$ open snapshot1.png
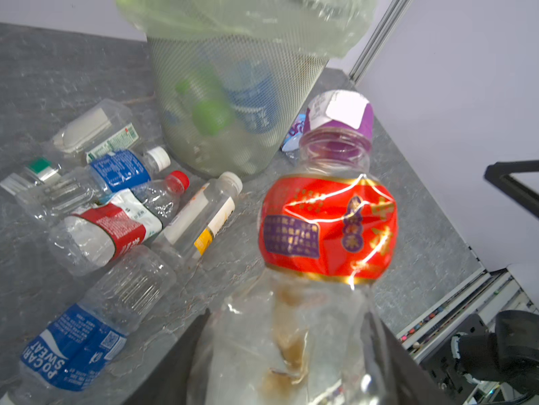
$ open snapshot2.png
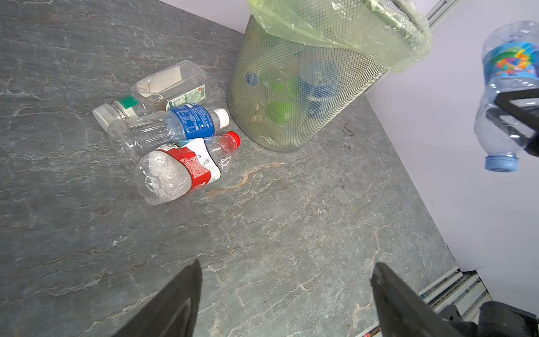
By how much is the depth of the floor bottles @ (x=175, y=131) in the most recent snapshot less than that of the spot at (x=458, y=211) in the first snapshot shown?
332 mm
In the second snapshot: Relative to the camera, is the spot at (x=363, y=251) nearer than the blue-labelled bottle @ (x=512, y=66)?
no
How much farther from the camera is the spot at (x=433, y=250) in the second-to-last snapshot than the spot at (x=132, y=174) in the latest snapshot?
207 mm
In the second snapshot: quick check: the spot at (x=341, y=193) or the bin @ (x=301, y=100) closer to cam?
the bin @ (x=301, y=100)
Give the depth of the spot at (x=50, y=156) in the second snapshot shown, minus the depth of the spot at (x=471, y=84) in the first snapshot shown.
-284 mm
